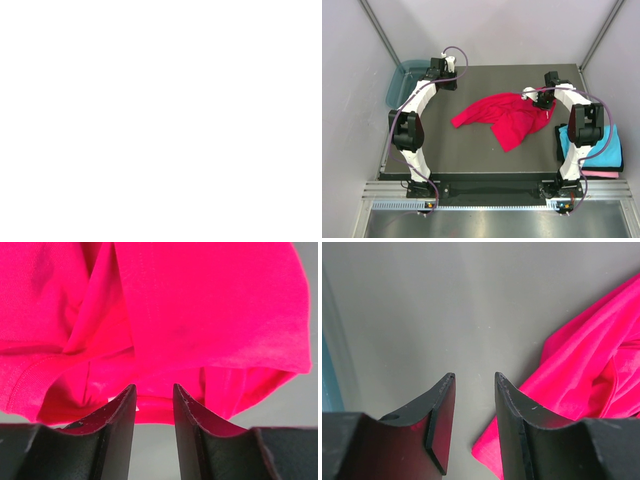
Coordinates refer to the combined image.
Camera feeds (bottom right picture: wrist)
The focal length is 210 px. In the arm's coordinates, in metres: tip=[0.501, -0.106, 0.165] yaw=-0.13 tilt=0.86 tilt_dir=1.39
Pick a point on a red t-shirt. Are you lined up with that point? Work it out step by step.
Red t-shirt: pixel (600, 361)
Spot straight below the gripper: (468, 363)
Offset right in the picture ≈ 0.167 m
Offset up in the picture ≈ 0.004 m
Picture right, in the arm's axes = (cos(yaw), sin(yaw)) = (cos(-0.13), sin(-0.13)) = (0.992, -0.130)
Picture up, in the arm's axes = (-sin(yaw), cos(yaw)) = (0.130, 0.992)
Move = offset right × picture right + offset up × picture up = 0.167 × (0.992, -0.130) + 0.004 × (0.130, 0.992) = (0.166, -0.018) m
Target = tip + move = (0.501, -0.106) + (0.166, -0.018) = (0.667, -0.124) m
Length of the move = √(0.166² + (-0.018)²) = 0.167 m
Lined up (within 0.02 m)? 0.167 ≥ 0.02, so no
